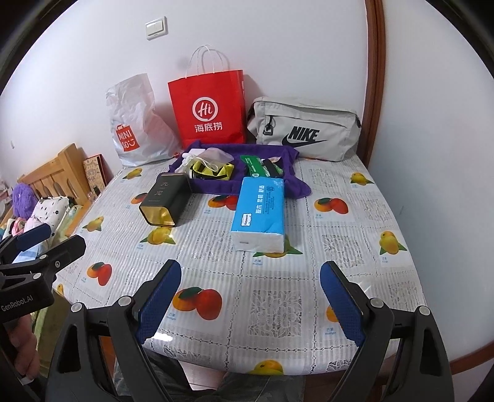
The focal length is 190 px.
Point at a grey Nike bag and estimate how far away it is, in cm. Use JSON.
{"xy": [321, 131], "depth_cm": 51.6}
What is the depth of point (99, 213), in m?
0.438
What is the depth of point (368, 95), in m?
0.533
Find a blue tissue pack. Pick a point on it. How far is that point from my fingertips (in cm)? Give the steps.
Where the fingertips would meet: at (252, 262), depth ≈ 12.9 cm
Blue tissue pack: at (258, 226), depth ≈ 30.7 cm
Forward = object depth - fingertip depth = 30.7 - 12.9 = 17.8 cm
Right of the fingertips ≈ 1.1 cm
Down from the fingertips ≈ -1.0 cm
Straight-line distance = √(forward² + right² + down²) = √(17.8² + 1.1² + (-1.0)²) = 17.9 cm
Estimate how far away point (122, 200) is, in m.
0.474
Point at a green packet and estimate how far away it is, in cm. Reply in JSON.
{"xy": [259, 168], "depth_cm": 47.2}
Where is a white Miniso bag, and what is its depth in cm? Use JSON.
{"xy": [143, 138], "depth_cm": 51.8}
